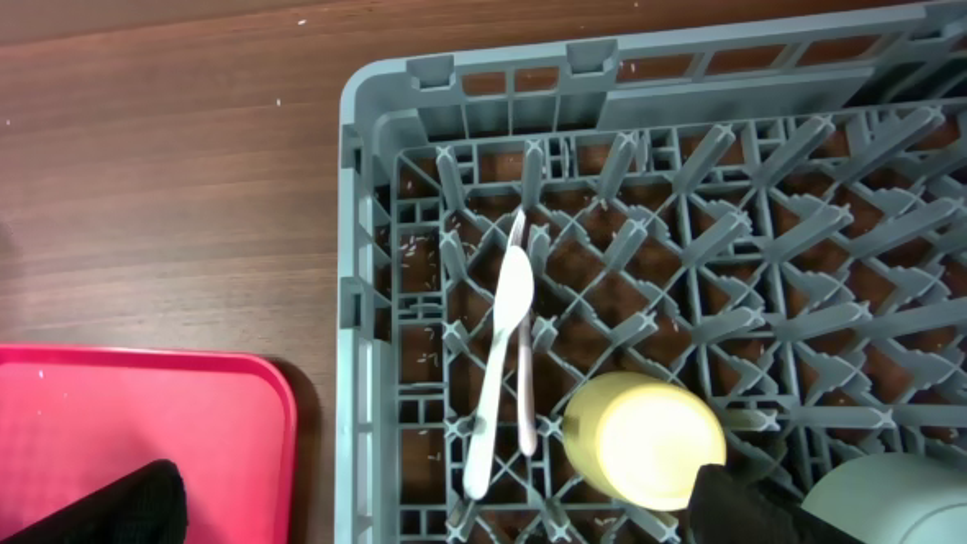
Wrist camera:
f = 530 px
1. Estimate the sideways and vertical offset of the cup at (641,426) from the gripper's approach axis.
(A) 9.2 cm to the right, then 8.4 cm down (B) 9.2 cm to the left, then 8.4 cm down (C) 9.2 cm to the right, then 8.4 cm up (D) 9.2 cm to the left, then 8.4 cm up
(A)
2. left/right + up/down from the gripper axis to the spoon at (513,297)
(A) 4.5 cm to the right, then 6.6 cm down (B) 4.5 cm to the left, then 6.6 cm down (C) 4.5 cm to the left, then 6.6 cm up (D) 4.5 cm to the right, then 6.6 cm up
(A)
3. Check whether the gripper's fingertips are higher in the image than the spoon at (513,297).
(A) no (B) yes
(A)
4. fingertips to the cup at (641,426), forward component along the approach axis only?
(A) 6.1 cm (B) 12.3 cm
(B)
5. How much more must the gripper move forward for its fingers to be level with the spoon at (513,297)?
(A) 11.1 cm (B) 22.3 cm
(B)
